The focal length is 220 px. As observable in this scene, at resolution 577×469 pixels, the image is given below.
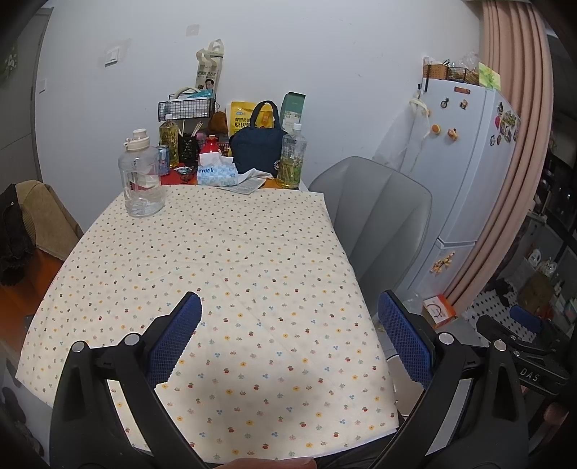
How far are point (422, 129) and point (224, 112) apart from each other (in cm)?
108.0

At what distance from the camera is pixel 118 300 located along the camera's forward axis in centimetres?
29.5

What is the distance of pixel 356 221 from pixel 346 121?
25.26 inches

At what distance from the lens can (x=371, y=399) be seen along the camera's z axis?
232 millimetres

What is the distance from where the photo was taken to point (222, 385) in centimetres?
23.1

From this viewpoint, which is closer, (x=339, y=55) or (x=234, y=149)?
(x=234, y=149)

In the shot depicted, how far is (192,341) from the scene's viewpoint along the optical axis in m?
0.277

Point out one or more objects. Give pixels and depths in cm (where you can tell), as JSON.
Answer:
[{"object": "table", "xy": [234, 274], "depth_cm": 40.6}, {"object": "tissue pack", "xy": [216, 175], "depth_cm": 68.6}, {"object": "water jug", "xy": [141, 177]}]

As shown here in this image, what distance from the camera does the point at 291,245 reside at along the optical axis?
509 mm

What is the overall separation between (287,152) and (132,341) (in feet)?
2.424

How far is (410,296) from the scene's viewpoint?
3.419ft

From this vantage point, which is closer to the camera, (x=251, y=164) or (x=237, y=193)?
(x=237, y=193)

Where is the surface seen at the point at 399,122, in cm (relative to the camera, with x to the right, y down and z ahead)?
(66.3, -64.5, 108.6)

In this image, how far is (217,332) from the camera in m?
0.301

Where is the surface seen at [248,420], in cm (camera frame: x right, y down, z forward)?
(-4.9, 23.3, 19.6)

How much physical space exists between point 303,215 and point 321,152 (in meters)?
0.674

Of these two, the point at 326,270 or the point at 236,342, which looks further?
the point at 326,270

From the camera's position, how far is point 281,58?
2.780 ft
